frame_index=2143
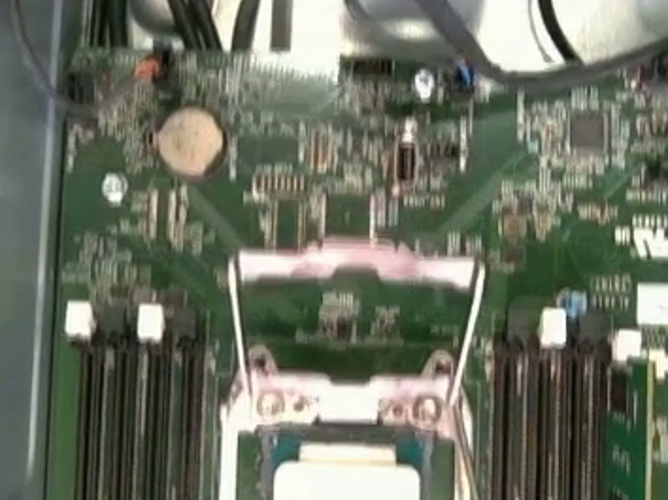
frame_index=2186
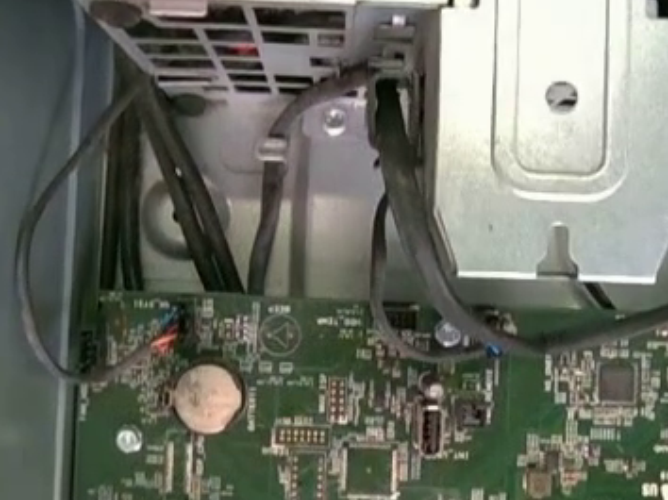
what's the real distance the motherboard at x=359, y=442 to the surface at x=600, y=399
It's about 7.4 centimeters.
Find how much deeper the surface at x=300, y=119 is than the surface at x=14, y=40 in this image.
About 6.3 centimeters further away.
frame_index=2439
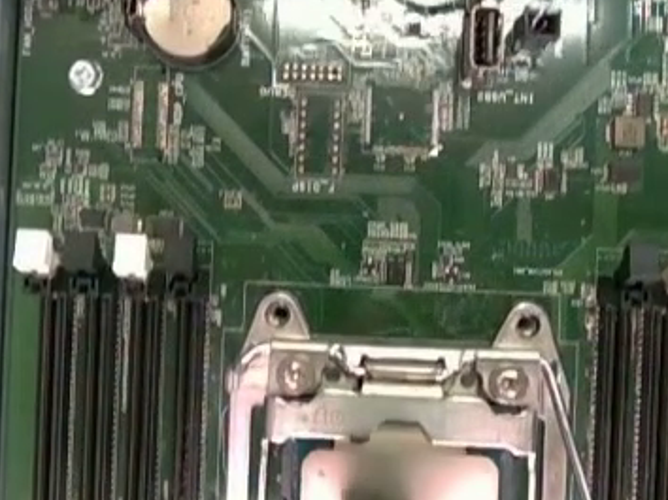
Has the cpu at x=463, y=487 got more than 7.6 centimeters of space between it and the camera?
Yes.
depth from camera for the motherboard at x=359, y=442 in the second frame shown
It's about 22.5 centimeters away.
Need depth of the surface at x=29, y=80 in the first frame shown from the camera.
Around 21.0 centimeters.
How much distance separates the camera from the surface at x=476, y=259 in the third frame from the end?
22.9 centimeters.
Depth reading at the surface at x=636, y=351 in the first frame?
The depth is 20.9 centimeters.
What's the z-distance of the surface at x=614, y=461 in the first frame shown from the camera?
About 21.3 centimeters.
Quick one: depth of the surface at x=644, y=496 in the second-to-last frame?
That's 22.5 centimeters.
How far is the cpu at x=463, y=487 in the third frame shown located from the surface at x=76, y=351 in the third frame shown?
It comes to 9.0 centimeters.
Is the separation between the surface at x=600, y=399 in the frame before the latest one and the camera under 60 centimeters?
Yes.
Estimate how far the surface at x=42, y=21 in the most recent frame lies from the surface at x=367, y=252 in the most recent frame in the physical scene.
Around 9.1 centimeters, point to point.
